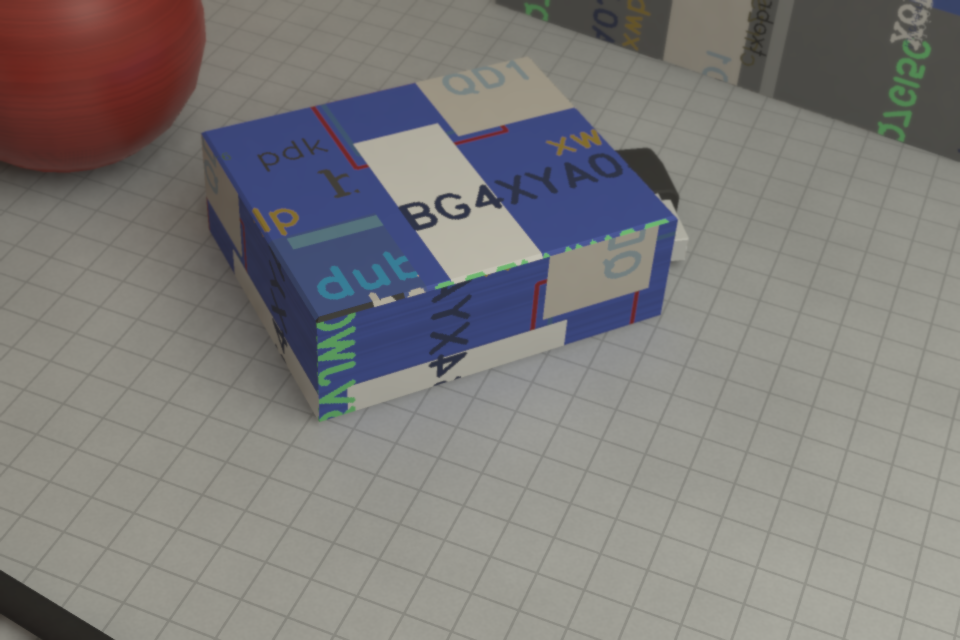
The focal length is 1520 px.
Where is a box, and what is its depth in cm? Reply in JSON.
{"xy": [432, 232], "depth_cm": 31.7}
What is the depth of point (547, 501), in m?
0.303
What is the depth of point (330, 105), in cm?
34.9
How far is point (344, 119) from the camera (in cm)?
34.5
